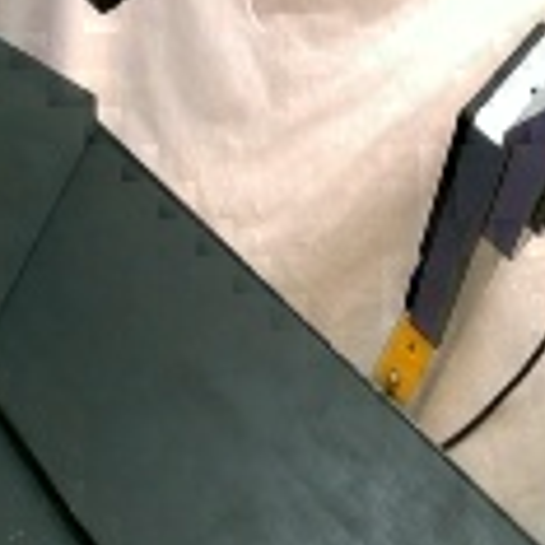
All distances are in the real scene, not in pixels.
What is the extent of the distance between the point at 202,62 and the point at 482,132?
681 mm

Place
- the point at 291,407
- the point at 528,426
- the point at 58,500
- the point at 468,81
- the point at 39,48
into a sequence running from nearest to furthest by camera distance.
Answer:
1. the point at 58,500
2. the point at 291,407
3. the point at 528,426
4. the point at 468,81
5. the point at 39,48

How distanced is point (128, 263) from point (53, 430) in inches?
4.93

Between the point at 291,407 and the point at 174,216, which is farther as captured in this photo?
the point at 174,216

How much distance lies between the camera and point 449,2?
664 mm

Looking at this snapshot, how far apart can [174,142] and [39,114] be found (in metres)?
0.19

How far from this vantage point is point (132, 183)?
0.62 meters

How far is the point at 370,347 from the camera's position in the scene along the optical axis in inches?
25.22

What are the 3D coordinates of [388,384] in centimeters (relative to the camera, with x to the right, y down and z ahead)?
(9.0, 6.5, 57.9)

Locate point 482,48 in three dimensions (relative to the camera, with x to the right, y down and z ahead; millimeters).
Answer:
(181, -146, 647)

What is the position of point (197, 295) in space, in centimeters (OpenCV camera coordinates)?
(-5.8, 1.3, 56.2)

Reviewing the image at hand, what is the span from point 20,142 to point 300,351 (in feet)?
0.85

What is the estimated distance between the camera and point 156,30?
79.5 cm

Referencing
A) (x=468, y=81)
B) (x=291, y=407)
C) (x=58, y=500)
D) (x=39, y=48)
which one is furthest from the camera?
(x=39, y=48)

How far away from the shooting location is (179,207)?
612 millimetres

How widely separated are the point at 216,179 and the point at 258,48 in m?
0.11

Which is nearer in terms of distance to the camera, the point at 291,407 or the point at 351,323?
the point at 291,407

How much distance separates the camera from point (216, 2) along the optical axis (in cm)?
76.8

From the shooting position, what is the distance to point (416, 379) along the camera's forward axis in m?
0.57

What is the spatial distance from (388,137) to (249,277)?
18.2 centimetres

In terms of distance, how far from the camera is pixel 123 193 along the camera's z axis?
61.5cm

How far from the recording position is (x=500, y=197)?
11.4 cm

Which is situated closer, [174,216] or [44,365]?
[44,365]
